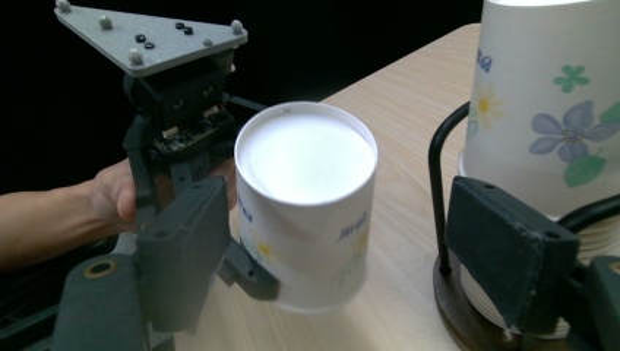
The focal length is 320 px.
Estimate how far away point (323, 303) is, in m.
0.143
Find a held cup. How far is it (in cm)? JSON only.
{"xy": [306, 204], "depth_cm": 10.3}
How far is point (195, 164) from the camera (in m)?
0.179
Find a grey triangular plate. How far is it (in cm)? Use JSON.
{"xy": [151, 34], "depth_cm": 15.1}
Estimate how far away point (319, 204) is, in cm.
10.3
